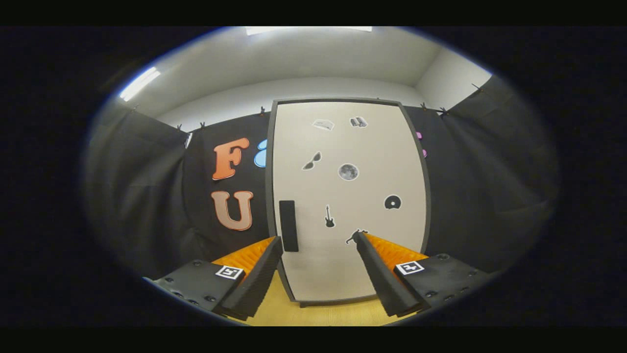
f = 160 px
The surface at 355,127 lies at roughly 36.9 centimetres from the camera.
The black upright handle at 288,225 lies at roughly 31.1 centimetres from the camera.
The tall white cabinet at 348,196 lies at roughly 33.6 centimetres from the camera.
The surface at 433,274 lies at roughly 5.4 centimetres from the camera.
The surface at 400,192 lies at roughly 33.6 centimetres from the camera.
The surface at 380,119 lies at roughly 37.6 centimetres from the camera.
